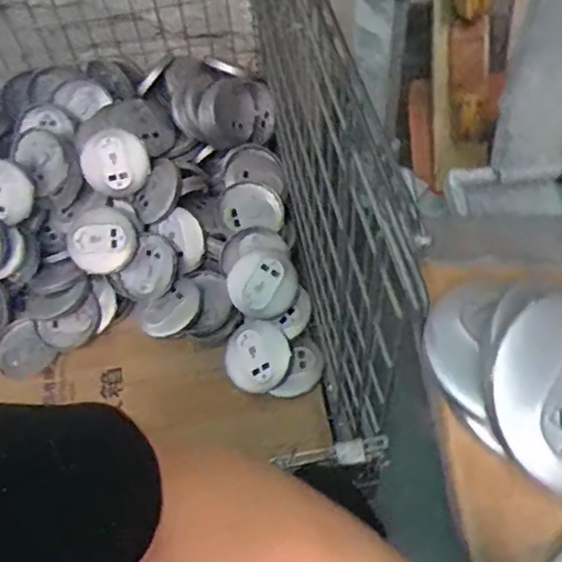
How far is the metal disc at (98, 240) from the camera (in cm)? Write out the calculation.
Endpoints: (66, 240), (138, 240)
True size: about 14.1 cm
Apparent size = 138 - 66 = 72 px
Focal length: about 600 px
Depth = focal length * true size / apparent size = 600 * 14.1 / 72 = 117.5 cm
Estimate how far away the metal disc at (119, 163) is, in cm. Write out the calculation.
Endpoints: (79, 162), (150, 162)
True size: about 13.9 cm
Apparent size = 150 - 79 = 71 px
Depth = focal length * true size / apparent size = 600 * 13.9 / 71 = 117.5 cm
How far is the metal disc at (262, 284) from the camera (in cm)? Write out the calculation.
Endpoints: (226, 284), (298, 284)
True size: about 14.0 cm
Apparent size = 298 - 226 = 72 px
Depth = focal length * true size / apparent size = 600 * 14.0 / 72 = 116.7 cm
